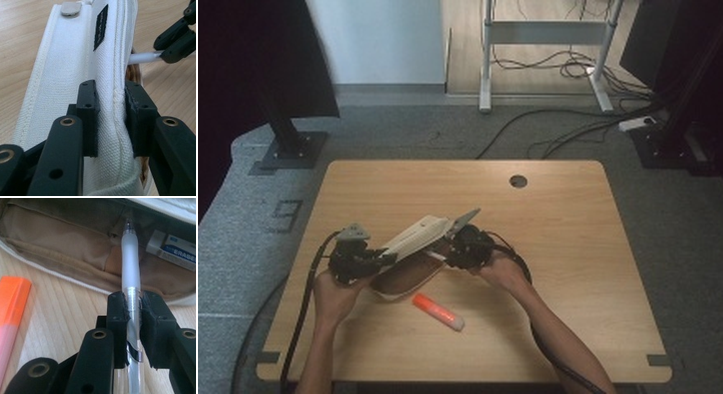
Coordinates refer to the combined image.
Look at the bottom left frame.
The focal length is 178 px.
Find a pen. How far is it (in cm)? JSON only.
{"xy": [130, 258], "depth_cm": 9.8}
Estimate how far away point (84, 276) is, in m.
0.148
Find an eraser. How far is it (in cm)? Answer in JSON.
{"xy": [177, 250], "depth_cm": 13.3}
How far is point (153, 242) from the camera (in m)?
0.137
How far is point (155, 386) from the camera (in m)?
0.123
